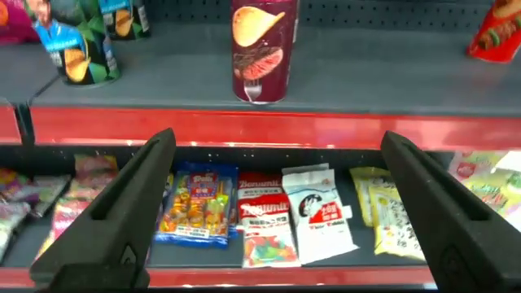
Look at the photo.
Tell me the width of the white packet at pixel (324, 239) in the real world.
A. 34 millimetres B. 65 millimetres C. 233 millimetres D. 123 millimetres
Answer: D.
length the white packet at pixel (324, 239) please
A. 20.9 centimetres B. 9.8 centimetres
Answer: A.
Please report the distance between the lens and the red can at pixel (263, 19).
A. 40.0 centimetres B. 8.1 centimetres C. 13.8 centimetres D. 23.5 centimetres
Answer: D.
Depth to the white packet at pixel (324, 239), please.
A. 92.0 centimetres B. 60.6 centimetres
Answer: B.
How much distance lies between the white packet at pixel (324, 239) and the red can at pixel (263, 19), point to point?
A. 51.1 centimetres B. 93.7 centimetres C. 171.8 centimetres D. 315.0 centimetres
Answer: A.
